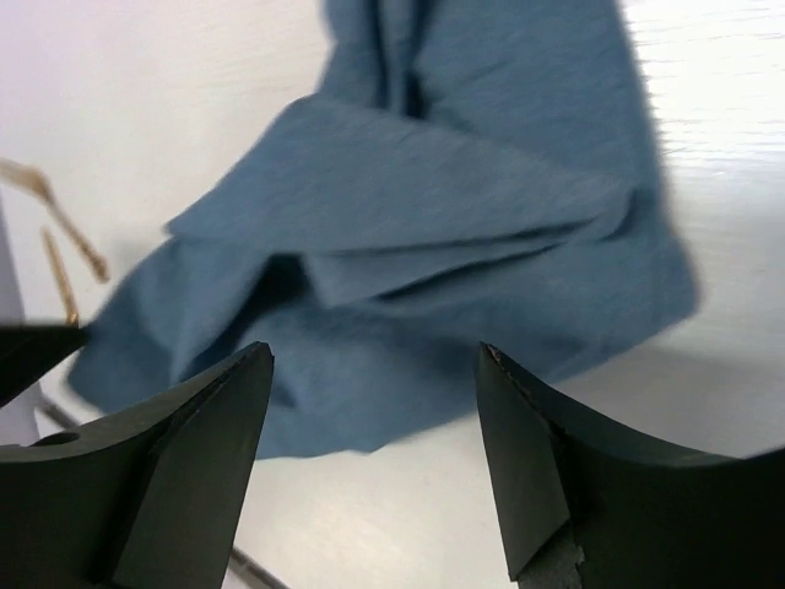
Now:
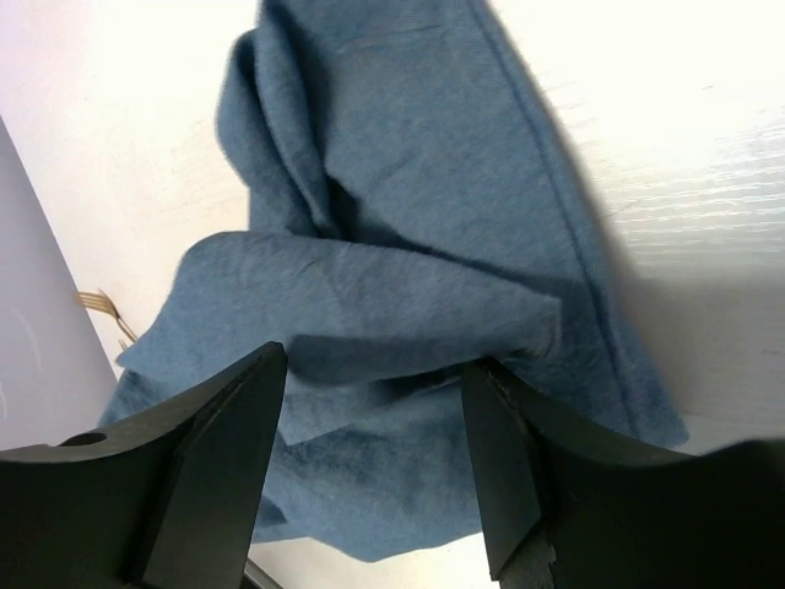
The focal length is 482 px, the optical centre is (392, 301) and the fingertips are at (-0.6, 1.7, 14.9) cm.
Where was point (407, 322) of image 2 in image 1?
[493, 192]
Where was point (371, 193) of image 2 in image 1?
[456, 90]
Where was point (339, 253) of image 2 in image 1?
[434, 131]
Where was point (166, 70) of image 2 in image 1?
out of view
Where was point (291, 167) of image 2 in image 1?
[391, 52]
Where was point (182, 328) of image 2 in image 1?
[259, 180]
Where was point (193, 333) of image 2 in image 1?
[272, 185]
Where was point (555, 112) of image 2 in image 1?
[632, 43]
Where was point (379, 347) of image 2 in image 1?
[466, 211]
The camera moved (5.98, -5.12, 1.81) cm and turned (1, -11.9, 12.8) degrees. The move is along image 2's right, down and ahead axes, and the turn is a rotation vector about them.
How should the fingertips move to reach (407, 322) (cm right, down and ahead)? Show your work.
In image 1: (493, 192)
Lens distortion: small
Without the rotation = (493, 192) rotated by (-1, 11.9, -12.8) degrees = (574, 162)
Shift in x = 574 - 407 = 167 px
Pixels from centre = 574 - 392 = 182 px
Depth = (focal length * move right - pixels from centre * move ahead) / shift = (482 * 5.98 - 182 * 1.81) / 167 = (2882.36 - 329.42) / 167 = 2552.94 / 167 = 15.3 cm
Right of the camera = (x - centre x) * depth / focal length = (407 - 392) * 15.3 / 482 = 0.5 cm
Down from the camera = (y - centre y) * depth / focal length = (322 - 301) * 15.3 / 482 = 0.7 cm
From the fingertips = (right, down, depth) - fingertips = (0.5, 0.7, 15.3) - (-0.6, 1.7, 14.9) = (1.1, -1.0, 0.4) cm
Is that point where the fingertips would close? maybe
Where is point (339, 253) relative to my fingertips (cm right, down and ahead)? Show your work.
In image 1: (434, 131)
Lens distortion: small
Without the rotation = (434, 131) rotated by (-1, 11.9, -12.8) degrees = (497, 119)
Shift in x = 497 - 339 = 158 px
Pixels from centre = 497 - 392 = 105 px
Depth = (focal length * move right - pixels from centre * move ahead) / shift = (482 * 5.98 - 105 * 1.81) / 158 = (2882.36 - 190.05) / 158 = 2692.31 / 158 = 17.0 cm
Right of the camera = (x - centre x) * depth / focal length = (339 - 392) * 17.0 / 482 = -1.9 cm
Down from the camera = (y - centre y) * depth / focal length = (253 - 301) * 17.0 / 482 = -1.7 cm
From the fingertips = (right, down, depth) - fingertips = (-1.9, -1.7, 17.0) - (-0.6, 1.7, 14.9) = (-1.3, -3.4, 2.1) cm
Is that point where the fingertips would close? no
